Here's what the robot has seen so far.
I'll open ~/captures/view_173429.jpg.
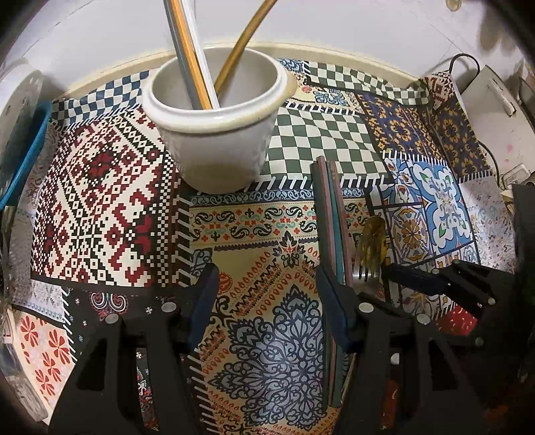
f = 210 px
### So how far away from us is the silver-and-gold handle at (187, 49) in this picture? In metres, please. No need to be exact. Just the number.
0.10

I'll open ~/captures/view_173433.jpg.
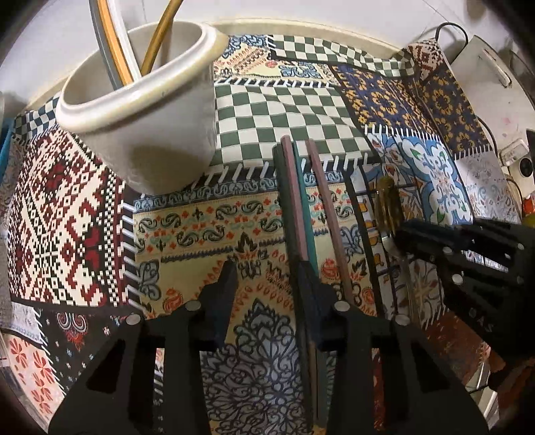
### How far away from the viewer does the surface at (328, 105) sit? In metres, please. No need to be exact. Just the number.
0.18

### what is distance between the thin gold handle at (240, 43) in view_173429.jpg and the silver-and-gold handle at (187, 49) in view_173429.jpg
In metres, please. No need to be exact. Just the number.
0.04

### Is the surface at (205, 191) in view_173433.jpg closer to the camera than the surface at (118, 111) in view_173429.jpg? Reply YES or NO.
YES

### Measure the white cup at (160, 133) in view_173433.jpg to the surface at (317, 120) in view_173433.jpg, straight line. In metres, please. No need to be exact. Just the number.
0.14

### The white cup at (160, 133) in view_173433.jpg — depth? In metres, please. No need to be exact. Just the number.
0.08

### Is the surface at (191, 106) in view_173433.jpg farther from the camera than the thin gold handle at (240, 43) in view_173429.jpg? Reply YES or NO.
NO

